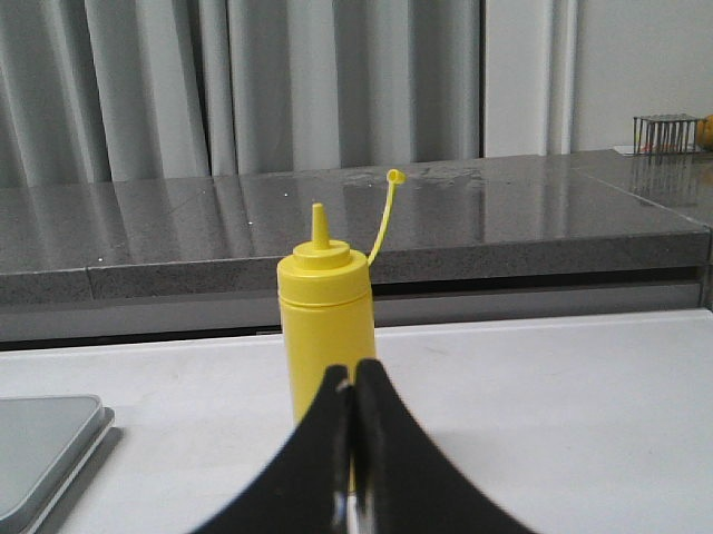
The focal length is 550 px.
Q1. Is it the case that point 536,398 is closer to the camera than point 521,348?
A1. Yes

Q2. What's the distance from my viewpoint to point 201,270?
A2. 617 mm

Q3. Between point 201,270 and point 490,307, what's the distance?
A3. 334 mm

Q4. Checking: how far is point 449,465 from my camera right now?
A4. 77 mm

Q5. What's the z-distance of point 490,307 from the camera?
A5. 638 mm

